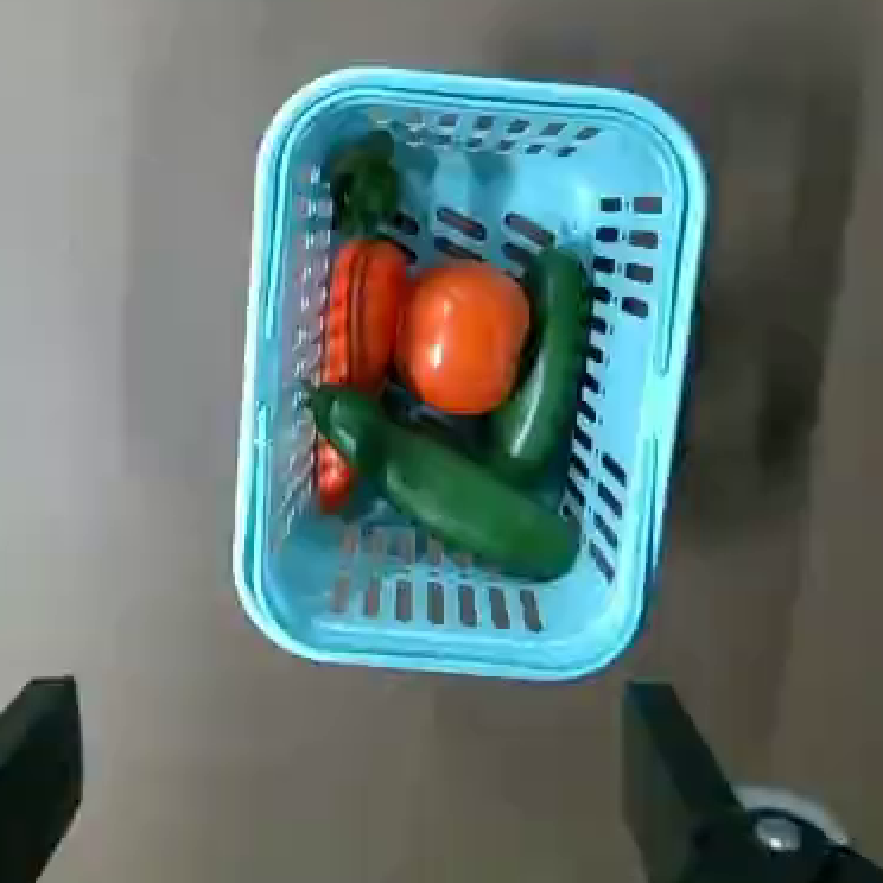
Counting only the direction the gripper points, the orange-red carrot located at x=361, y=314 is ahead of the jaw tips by 37.7 cm.
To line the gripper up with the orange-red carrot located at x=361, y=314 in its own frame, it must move 4.1 cm up.
